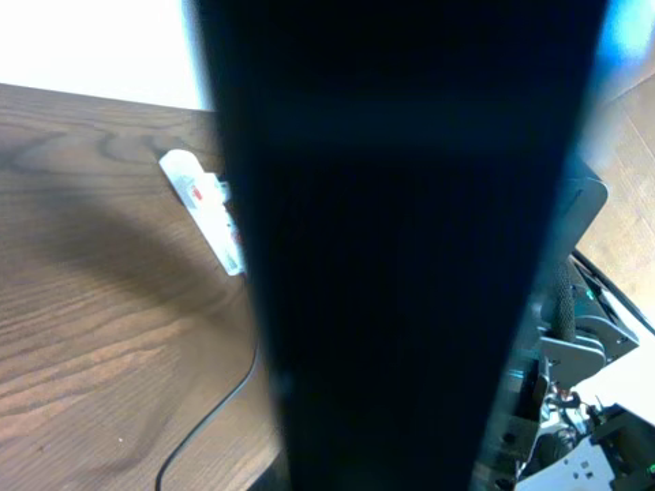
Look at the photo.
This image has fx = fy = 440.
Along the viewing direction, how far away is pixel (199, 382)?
Roughly 20.5 inches.
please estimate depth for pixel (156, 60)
Roughly 25.4 inches.
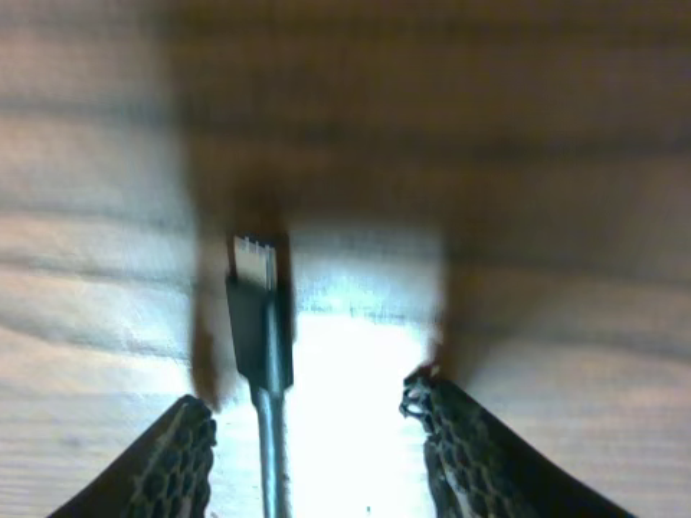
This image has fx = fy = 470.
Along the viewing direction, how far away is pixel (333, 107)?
Roughly 2.7 inches.
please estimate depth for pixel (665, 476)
Roughly 4.3 inches.
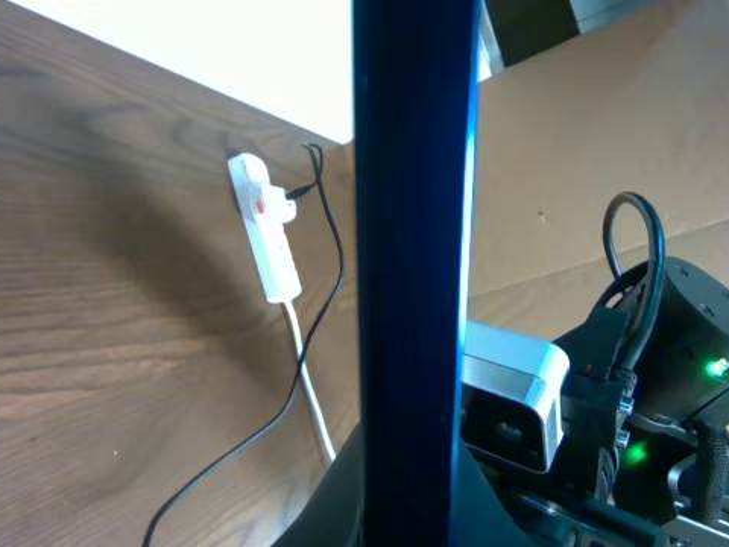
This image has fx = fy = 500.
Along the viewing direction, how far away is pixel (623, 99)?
Roughly 33.9 inches.
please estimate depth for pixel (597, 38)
Roughly 34.2 inches.
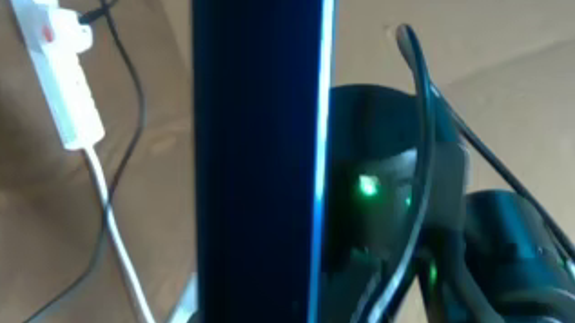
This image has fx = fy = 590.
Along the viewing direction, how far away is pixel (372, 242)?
Roughly 10.3 inches.
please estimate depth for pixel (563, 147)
Roughly 37.3 inches.
